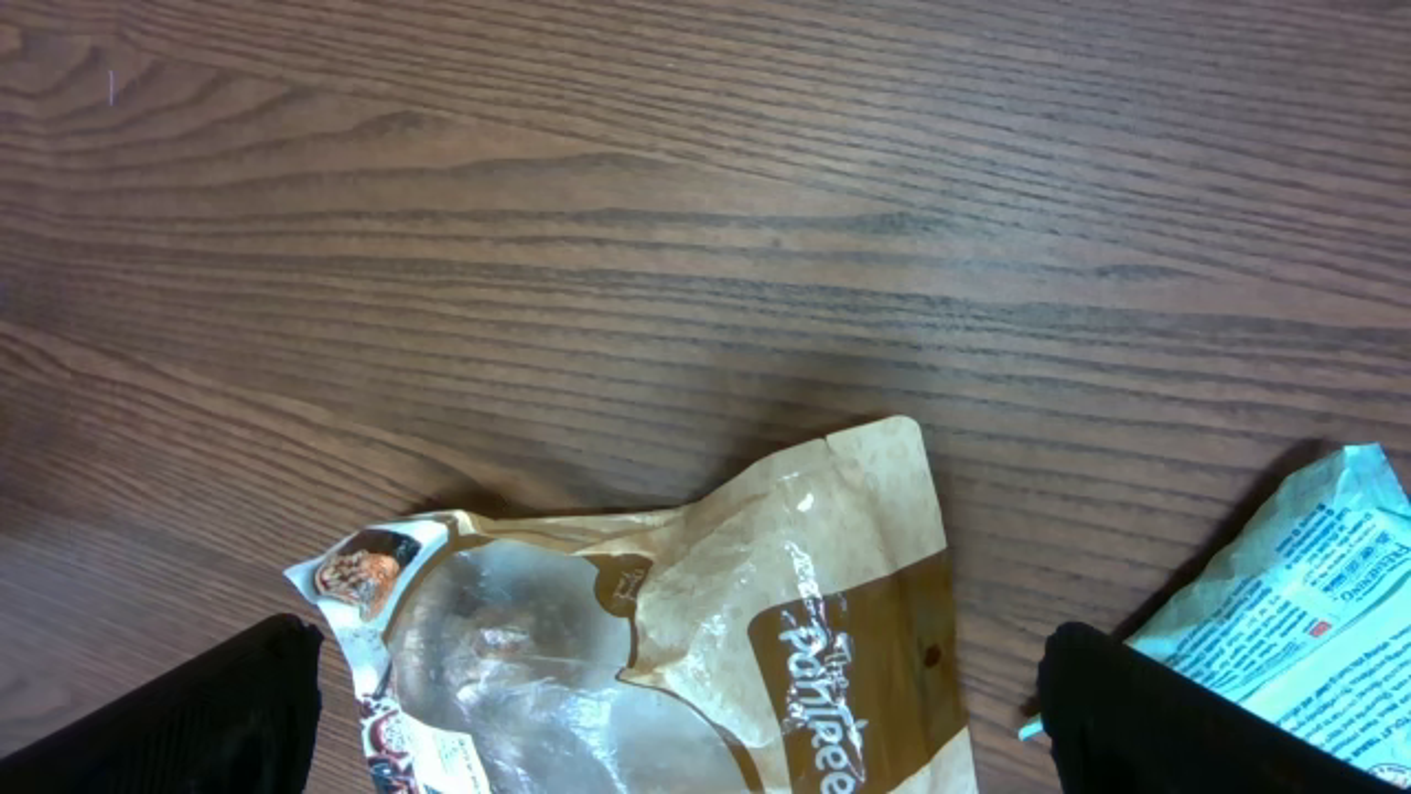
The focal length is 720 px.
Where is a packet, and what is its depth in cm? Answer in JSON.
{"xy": [697, 647], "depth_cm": 21.4}
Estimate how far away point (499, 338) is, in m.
0.262
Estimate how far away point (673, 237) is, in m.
0.245
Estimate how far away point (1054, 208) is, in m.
0.219
